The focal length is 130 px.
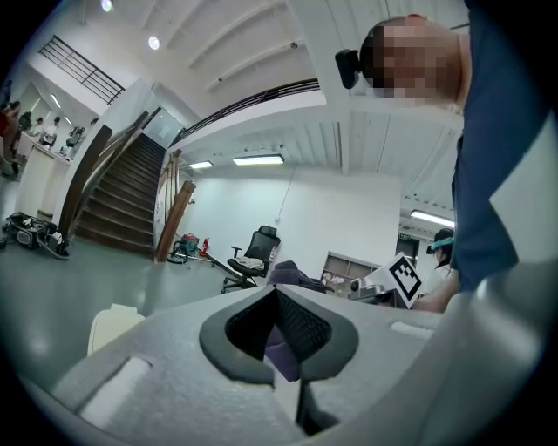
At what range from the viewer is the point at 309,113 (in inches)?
51.54

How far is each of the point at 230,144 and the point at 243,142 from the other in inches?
16.07

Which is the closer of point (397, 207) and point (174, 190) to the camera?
point (397, 207)

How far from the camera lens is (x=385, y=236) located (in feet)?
5.25

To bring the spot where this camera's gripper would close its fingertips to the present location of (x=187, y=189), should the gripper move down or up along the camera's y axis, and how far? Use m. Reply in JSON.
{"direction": "up", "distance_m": 0.514}

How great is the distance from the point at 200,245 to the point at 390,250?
392.0 cm

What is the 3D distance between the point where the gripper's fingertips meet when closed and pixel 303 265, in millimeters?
1993

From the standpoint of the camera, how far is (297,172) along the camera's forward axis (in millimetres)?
2639

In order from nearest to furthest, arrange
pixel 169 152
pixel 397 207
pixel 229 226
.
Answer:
1. pixel 397 207
2. pixel 229 226
3. pixel 169 152

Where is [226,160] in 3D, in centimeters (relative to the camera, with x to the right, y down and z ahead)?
(-144.4, -170.9, 348.5)

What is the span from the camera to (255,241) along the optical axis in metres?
2.33

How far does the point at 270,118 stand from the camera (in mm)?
1550

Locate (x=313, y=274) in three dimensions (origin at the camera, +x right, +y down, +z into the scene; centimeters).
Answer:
(54.8, 81.8, 183.4)

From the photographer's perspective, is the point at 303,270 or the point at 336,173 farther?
the point at 336,173

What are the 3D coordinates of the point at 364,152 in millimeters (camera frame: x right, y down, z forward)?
(1413, -1088, 1743)

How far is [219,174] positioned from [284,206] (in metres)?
2.68

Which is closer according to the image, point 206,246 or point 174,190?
point 174,190

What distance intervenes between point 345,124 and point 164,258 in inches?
120.02

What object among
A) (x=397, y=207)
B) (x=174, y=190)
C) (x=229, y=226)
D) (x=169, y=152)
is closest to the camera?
(x=397, y=207)

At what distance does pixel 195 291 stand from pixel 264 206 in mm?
1913

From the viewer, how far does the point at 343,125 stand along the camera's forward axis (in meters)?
1.28

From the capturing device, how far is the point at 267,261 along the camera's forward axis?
175.9cm

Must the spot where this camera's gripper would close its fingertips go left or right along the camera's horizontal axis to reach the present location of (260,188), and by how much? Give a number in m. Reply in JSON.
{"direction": "left", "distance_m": 0.371}

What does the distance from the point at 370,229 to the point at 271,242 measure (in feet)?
5.23

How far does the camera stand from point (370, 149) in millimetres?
1639

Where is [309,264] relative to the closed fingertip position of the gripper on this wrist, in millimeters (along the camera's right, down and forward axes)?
(501, 625, 1804)

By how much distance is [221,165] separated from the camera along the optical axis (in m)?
3.88
